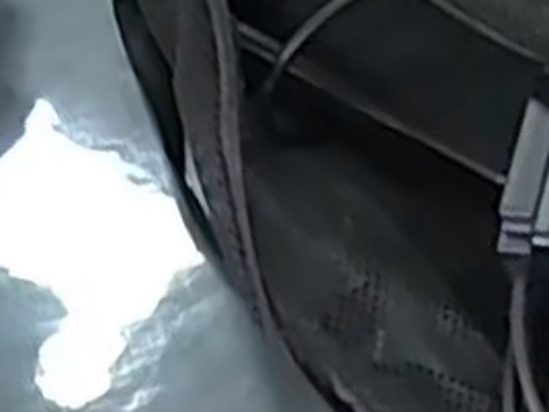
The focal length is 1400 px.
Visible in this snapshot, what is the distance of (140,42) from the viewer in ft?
2.087

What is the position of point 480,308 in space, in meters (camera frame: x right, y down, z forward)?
(0.077, 0.038, 0.523)

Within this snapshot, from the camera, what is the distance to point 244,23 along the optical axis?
604 millimetres

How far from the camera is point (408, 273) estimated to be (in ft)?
1.742

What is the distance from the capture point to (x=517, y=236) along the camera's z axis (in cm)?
48.9

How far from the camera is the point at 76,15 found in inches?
26.90

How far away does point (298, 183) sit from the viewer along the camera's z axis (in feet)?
1.836

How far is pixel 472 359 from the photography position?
513 millimetres

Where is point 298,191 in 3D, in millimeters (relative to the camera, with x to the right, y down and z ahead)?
(9, -6, 556)

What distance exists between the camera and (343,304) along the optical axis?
1.718 feet

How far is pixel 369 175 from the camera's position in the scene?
0.572m

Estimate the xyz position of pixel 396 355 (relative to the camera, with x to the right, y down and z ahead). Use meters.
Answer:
(0.045, 0.055, 0.516)
